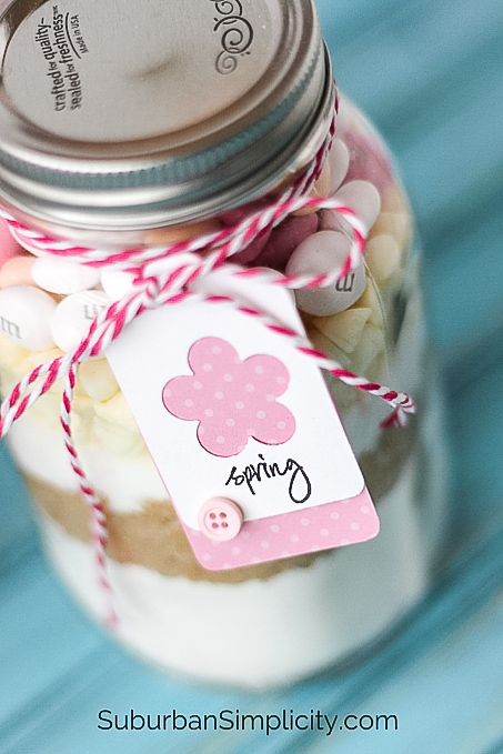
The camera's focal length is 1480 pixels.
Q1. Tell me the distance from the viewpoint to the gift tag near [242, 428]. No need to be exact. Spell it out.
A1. eleven inches

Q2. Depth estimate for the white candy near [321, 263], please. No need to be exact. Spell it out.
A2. eleven inches

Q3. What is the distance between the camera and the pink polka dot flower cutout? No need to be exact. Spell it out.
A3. eleven inches

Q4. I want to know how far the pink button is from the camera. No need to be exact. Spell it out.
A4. eleven inches

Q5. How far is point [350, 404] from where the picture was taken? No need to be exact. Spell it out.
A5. eleven inches

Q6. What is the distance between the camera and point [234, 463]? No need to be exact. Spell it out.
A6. eleven inches

